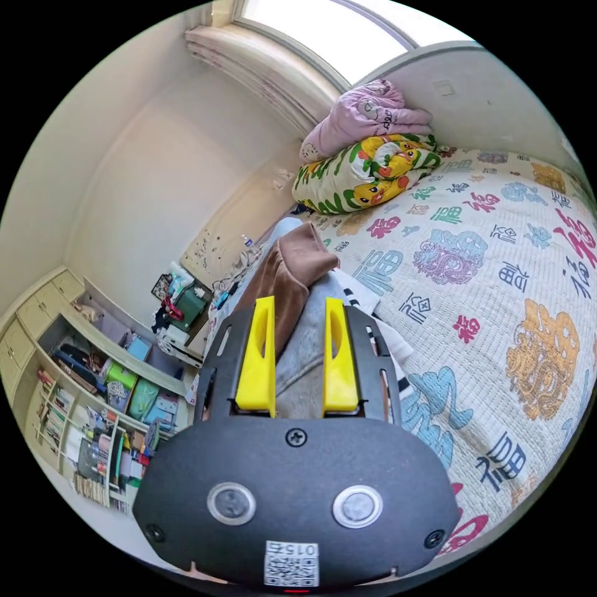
depth order the spot at pixel (379,234) vs the spot at pixel (244,273) - farther: the spot at pixel (244,273)
range the spot at pixel (367,197) to the spot at pixel (188,191): 2041 mm
sensor-to-spot at pixel (397,254) distance: 465 mm
